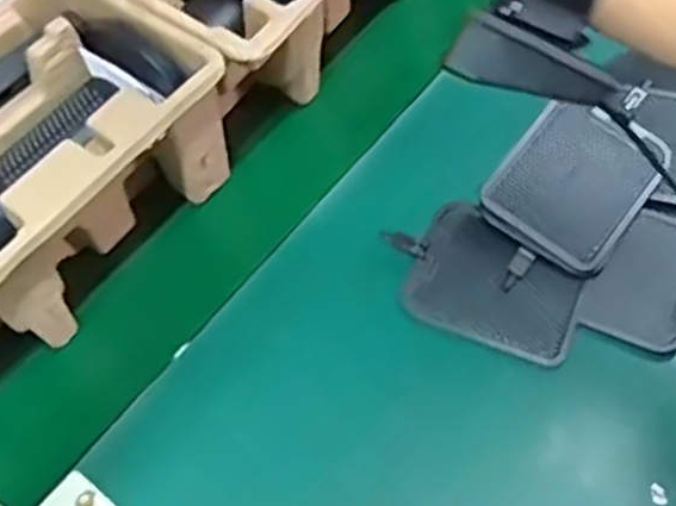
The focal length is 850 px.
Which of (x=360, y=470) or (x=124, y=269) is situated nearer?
(x=360, y=470)

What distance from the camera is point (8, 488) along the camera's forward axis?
1.632ft

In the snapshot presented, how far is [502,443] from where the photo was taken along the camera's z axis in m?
0.467

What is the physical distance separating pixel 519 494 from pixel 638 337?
0.111m

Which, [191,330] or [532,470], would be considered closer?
[532,470]

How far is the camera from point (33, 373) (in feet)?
1.725

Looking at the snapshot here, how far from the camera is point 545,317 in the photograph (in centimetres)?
47.8

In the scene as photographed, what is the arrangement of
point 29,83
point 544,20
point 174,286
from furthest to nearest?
point 174,286 → point 29,83 → point 544,20

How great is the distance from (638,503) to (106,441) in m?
0.291

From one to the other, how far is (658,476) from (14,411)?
0.371m

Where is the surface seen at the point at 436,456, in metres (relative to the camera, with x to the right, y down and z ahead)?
(0.055, 0.113, 0.470)

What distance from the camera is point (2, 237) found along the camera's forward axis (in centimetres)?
45.2

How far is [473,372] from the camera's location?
478mm

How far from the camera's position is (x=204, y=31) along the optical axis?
484mm

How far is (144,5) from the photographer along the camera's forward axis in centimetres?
49.5

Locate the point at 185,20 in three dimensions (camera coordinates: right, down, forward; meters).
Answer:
(-0.087, -0.133, 0.487)

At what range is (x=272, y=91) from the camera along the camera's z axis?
23.56 inches

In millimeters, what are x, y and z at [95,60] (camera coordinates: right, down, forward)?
(-142, -114, 502)

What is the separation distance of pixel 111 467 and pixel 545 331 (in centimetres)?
25.0

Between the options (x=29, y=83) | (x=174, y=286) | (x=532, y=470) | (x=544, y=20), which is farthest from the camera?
(x=174, y=286)

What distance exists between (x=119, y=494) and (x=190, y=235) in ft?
0.639

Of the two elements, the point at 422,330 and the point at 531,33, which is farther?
the point at 422,330

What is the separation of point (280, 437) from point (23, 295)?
0.159 m
